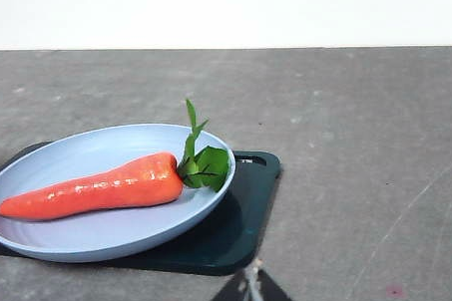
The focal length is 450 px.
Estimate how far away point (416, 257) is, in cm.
30.7
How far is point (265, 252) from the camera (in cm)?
32.3
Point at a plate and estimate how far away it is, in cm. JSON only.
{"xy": [99, 235], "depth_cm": 34.0}
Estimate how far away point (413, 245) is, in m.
0.317
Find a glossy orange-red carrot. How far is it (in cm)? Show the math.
Position in the image: (148, 180)
Edges: (8, 216), (177, 174)
Apparent span = sqrt((177 - 8)^2 + (216 - 174)^2) = 174 px
Real span ≈ 13.0 cm
Depth = focal length * real span / apparent span = 450 * 13.0 / 174 = 33.6 cm
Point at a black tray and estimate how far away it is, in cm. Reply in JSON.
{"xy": [221, 244], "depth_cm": 32.3}
